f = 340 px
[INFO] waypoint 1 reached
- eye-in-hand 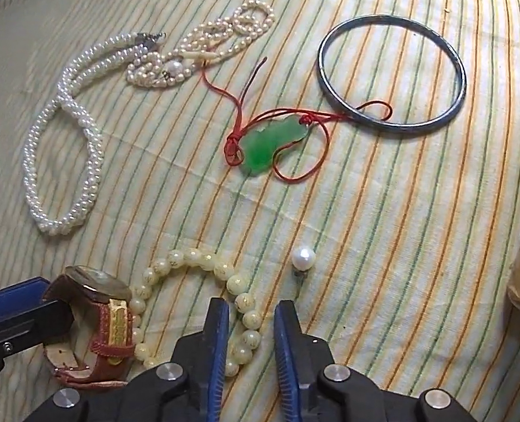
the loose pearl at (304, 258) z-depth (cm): 12
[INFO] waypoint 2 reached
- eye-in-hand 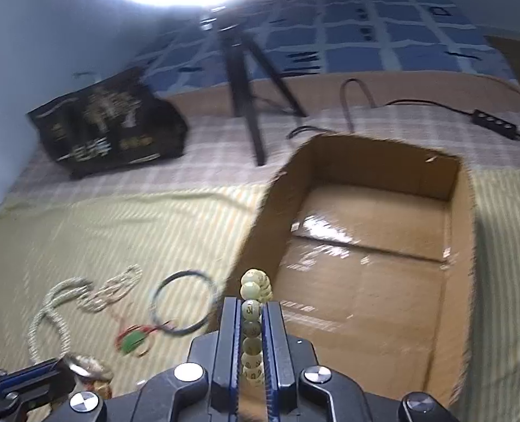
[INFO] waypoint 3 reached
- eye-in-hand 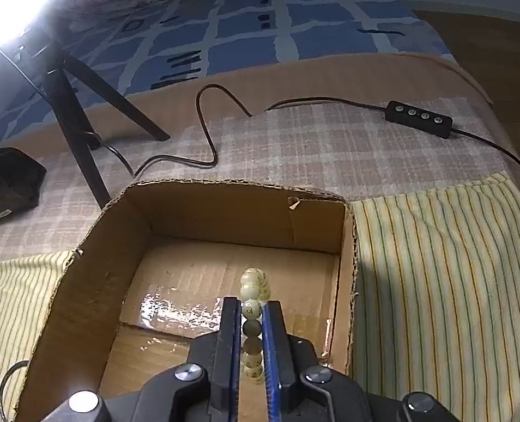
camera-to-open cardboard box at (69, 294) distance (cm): 20
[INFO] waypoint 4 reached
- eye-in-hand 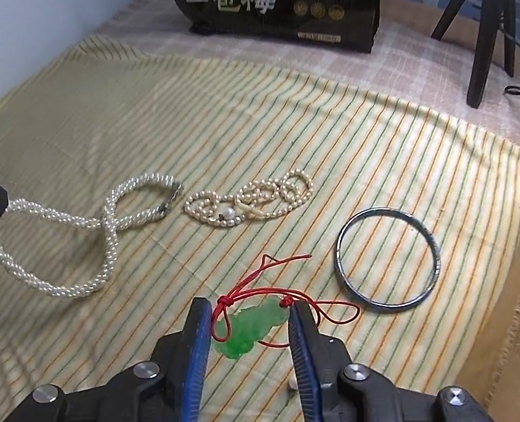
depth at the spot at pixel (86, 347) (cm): 19
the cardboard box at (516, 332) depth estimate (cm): 11
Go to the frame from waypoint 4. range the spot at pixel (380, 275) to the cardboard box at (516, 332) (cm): 10
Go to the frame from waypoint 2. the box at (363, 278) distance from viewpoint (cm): 29
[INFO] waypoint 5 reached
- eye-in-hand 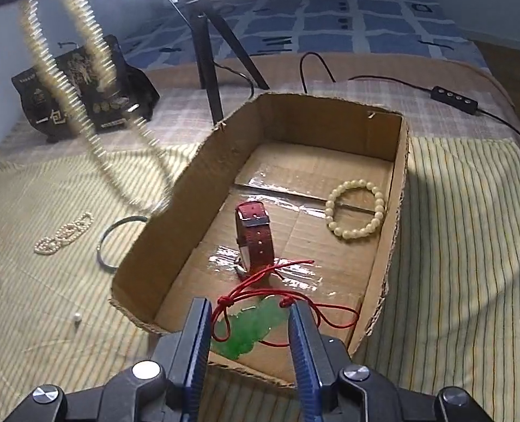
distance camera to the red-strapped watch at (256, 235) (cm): 24
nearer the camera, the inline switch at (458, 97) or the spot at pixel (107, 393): spot at pixel (107, 393)
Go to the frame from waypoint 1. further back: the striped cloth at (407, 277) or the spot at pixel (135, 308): spot at pixel (135, 308)
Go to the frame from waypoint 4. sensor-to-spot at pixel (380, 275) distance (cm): 19
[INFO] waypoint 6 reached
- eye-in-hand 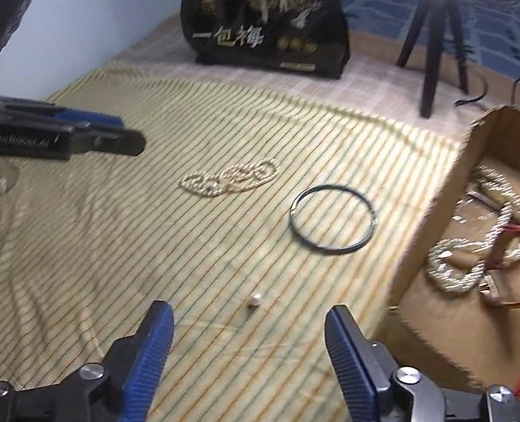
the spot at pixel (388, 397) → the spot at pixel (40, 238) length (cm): 34
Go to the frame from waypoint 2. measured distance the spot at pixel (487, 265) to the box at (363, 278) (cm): 13
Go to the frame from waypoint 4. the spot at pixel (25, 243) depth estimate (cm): 24
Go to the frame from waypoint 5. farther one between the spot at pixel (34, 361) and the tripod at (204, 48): tripod at (204, 48)
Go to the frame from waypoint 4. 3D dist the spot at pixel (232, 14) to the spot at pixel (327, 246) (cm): 29
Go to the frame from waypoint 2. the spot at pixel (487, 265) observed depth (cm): 26
